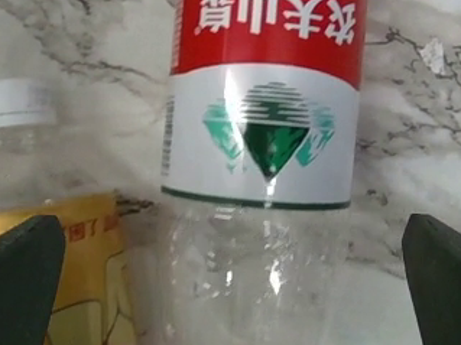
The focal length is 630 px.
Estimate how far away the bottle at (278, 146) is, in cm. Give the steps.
Real size ≈ 5.7 cm
Edge pixels: (165, 137), (352, 152)
Size in pixels = √((352 - 165)² + (152 - 137)²) = 188 px
Distance = focal length × real size / size in pixels = 630 × 5.7 / 188 = 19.1 cm
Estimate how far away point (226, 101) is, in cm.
18.0
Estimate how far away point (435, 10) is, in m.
0.230
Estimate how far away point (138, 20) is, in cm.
25.1
